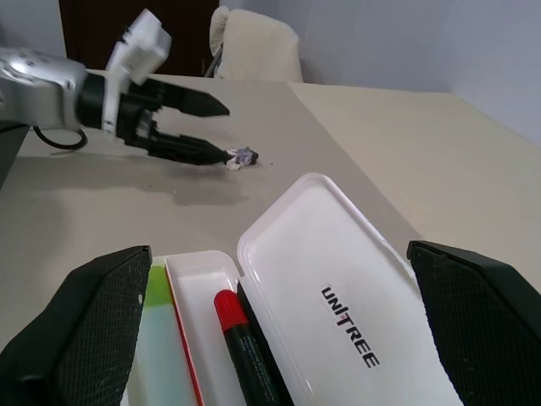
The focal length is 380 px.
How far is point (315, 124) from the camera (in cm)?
57.2
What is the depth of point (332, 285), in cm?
22.7
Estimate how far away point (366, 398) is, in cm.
18.9
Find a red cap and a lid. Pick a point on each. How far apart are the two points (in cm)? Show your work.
Red cap: at (230, 312), depth ≈ 24.1 cm
Lid: at (334, 294), depth ≈ 22.4 cm
Difference in the image plane ≈ 6.3 cm
Depth difference = 24.1 - 22.4 = 1.7 cm
Straight-line distance = √(difference in the image plane² + depth difference²) = √(6.3² + 1.7²) = 6.5 cm
